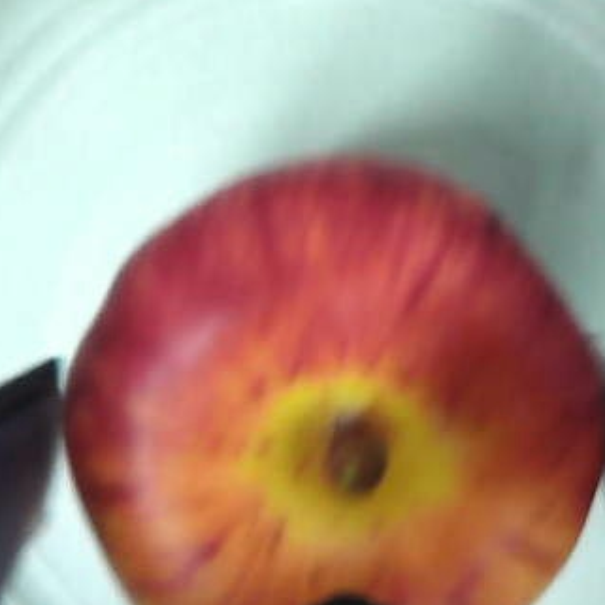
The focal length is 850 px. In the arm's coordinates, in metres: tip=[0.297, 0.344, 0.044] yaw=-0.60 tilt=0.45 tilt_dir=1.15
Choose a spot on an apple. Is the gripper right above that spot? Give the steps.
Apple: at (338, 411)
Spot straight below the gripper: (332, 382)
Error right in the picture ≈ 0.004 m
Error up in the picture ≈ 0.001 m
Picture right, in the arm's axes = (cos(yaw), sin(yaw)) = (cos(-0.60), sin(-0.60)) = (0.825, -0.565)
Picture up, in the arm's axes = (-sin(yaw), cos(yaw)) = (0.565, 0.825)
Move = error right × picture right + error up × picture up = 0.004 × (0.825, -0.565) + 0.001 × (0.565, 0.825) = (0.004, -0.001) m
Goal = tip + move = (0.297, 0.344) + (0.004, -0.001) = (0.301, 0.343) m
Distance to move = √(0.004² + (-0.001)²) = 0.004 m
Lined up (within 0.02 m)? 0.004 < 0.02, so yes
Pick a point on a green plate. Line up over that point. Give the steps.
Green plate: at (338, 16)
Spot straight below the gripper: (332, 382)
Error right in the picture ≈ -0.002 m
Error up in the picture ≈ 0.067 m
Picture right, in the arm's axes = (cos(yaw), sin(yaw)) = (cos(-0.60), sin(-0.60)) = (0.825, -0.565)
Picture up, in the arm's axes = (-sin(yaw), cos(yaw)) = (0.565, 0.825)
Move = error right × picture right + error up × picture up = -0.002 × (0.825, -0.565) + 0.067 × (0.565, 0.825) = (0.036, 0.056) m
Goal = tip + move = (0.297, 0.344) + (0.036, 0.056) = (0.333, 0.400) m
Distance to move = √(0.036² + 0.056²) = 0.067 m
Already lined up (within 0.02 m)? 0.067 ≥ 0.02, so no
